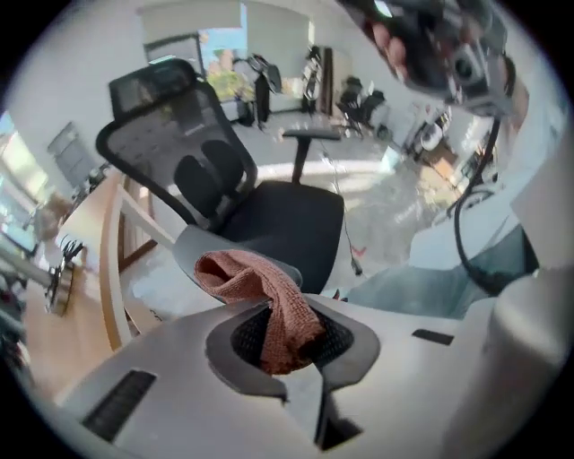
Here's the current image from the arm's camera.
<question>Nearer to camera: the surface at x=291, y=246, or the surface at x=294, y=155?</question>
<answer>the surface at x=291, y=246</answer>
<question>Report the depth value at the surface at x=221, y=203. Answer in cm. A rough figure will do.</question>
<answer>approx. 59cm</answer>
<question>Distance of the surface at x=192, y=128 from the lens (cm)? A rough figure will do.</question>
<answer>approx. 38cm</answer>
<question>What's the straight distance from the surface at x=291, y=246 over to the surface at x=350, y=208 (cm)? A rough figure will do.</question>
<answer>approx. 105cm</answer>
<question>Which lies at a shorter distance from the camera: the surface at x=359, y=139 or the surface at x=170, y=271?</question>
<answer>the surface at x=170, y=271</answer>
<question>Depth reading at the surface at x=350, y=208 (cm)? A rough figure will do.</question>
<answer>approx. 130cm</answer>
